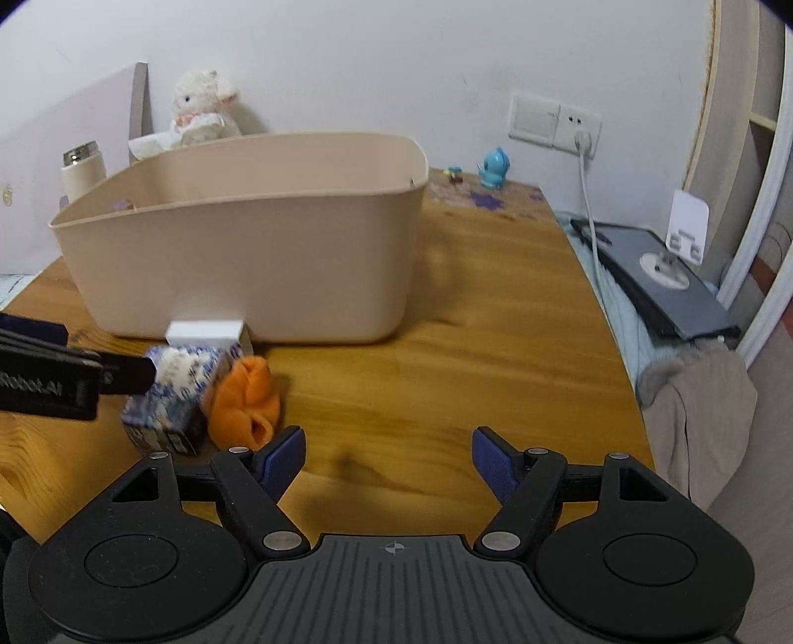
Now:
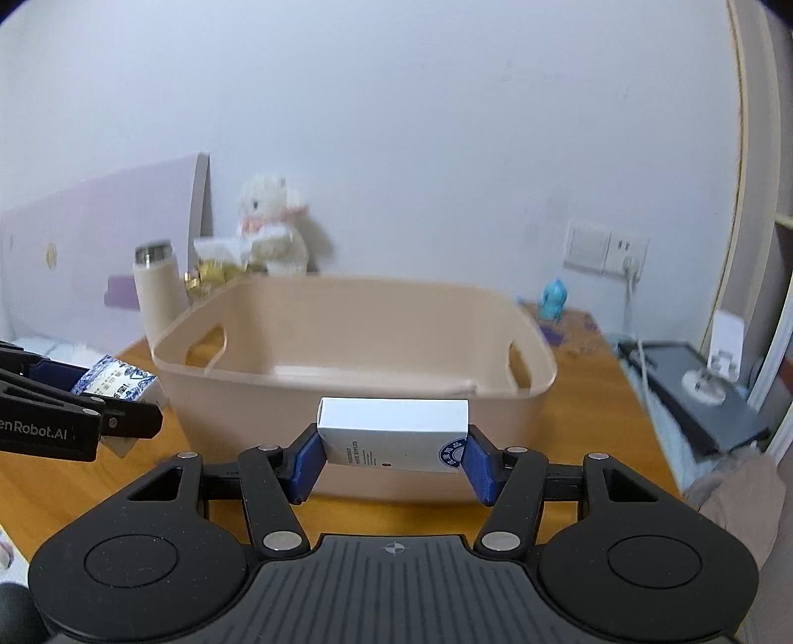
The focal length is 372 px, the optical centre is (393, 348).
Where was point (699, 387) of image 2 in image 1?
[659, 269]
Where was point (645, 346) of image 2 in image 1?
[598, 223]
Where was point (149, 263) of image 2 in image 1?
[76, 163]
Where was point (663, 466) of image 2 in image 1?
[602, 329]
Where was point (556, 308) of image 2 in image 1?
[497, 177]
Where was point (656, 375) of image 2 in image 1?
[610, 252]
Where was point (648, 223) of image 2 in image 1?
[602, 100]
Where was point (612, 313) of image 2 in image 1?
[562, 188]
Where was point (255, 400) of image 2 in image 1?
[119, 235]
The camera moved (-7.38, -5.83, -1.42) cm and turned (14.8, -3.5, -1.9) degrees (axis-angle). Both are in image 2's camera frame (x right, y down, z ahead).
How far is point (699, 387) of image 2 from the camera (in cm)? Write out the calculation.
Same point in image 1: (659, 269)
Lens distortion: too large to triangulate
Depth by eye ~ 47.9 cm
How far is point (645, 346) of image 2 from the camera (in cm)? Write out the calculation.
Same point in image 1: (598, 223)
Lens distortion: too large to triangulate
Depth by eye ~ 61.3 cm
